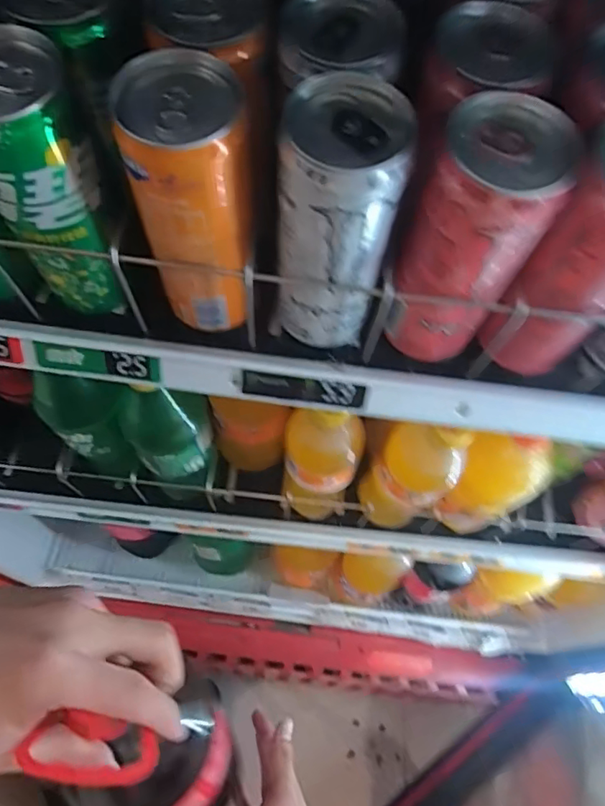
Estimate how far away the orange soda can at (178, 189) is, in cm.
27.8
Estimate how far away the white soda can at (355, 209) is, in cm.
28.2
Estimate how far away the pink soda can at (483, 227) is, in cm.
28.1
